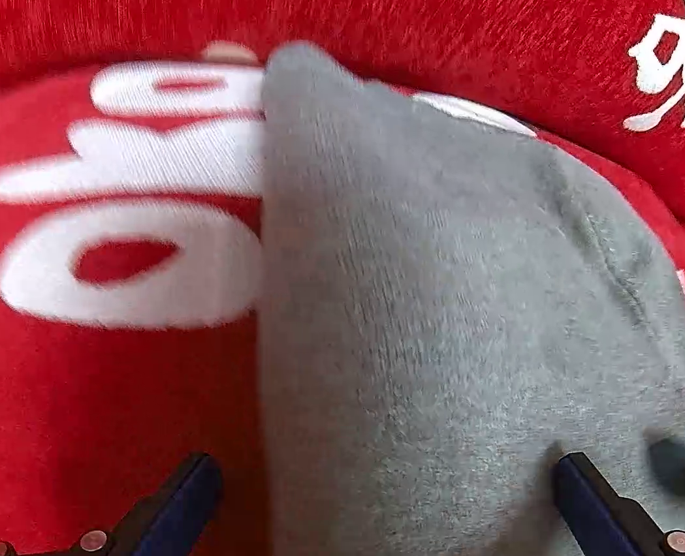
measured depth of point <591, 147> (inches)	11.5
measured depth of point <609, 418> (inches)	4.2
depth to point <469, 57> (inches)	8.7
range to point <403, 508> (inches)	3.3
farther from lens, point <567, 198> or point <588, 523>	point <567, 198>
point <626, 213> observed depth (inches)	6.4
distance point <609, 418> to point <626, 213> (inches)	4.4
